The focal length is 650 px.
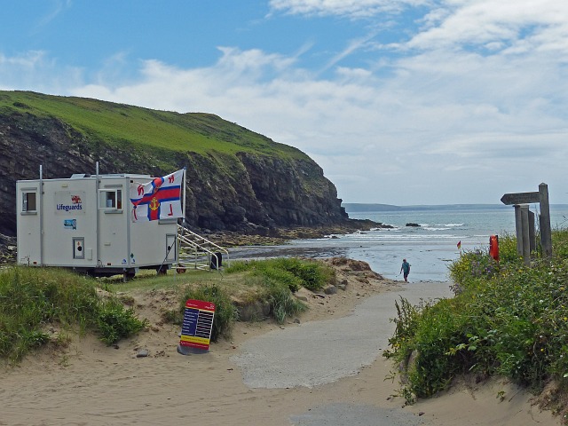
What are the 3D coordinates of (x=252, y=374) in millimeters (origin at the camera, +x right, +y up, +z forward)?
(-519, -2652, 10703)

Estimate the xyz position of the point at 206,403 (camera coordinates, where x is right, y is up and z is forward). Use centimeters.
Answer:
(-108, -264, 903)

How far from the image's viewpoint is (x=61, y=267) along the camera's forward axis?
19.2 meters

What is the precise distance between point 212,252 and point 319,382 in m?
11.3

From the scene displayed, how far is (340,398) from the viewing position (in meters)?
8.94

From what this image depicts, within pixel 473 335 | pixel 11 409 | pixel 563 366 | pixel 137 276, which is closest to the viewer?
pixel 563 366

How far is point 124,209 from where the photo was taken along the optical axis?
1852cm

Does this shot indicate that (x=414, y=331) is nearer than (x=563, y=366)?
No

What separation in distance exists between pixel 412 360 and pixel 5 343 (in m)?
6.84

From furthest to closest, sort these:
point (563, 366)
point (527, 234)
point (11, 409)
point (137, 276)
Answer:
point (137, 276), point (527, 234), point (11, 409), point (563, 366)

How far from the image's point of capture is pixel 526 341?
6180 millimetres

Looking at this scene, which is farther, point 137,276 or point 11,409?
point 137,276

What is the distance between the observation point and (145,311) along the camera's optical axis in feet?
43.9

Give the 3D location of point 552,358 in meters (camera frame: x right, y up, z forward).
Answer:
(2.46, -1.34, 5.96)

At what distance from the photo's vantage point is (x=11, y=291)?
12070 millimetres

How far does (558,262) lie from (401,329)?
2394mm

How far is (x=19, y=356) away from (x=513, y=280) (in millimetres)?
7895

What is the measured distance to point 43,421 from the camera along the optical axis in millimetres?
8180

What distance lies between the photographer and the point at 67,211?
19.1m

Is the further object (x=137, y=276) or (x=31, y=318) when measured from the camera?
(x=137, y=276)

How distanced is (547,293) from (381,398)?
2629 millimetres

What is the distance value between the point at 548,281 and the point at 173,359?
6.66m

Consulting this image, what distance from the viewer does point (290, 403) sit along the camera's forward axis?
8867 mm
